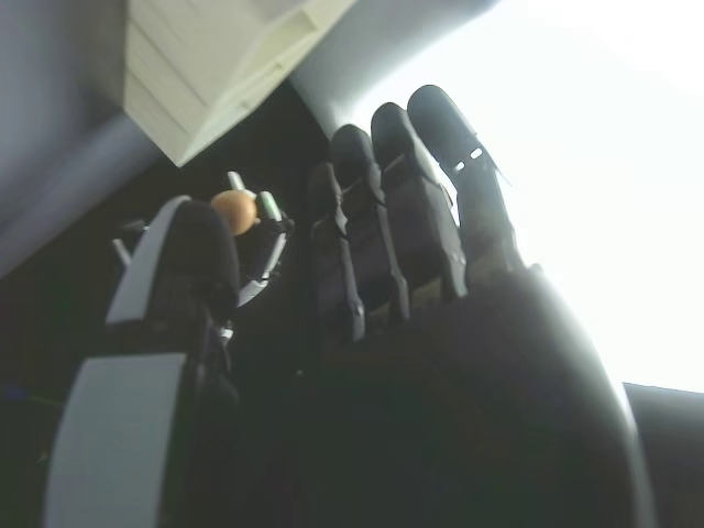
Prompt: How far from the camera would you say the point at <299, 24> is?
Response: 302 mm.

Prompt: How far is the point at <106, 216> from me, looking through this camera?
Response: 749 mm.

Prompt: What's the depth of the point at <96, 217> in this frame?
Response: 744 mm.

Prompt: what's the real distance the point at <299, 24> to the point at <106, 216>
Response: 675 mm.

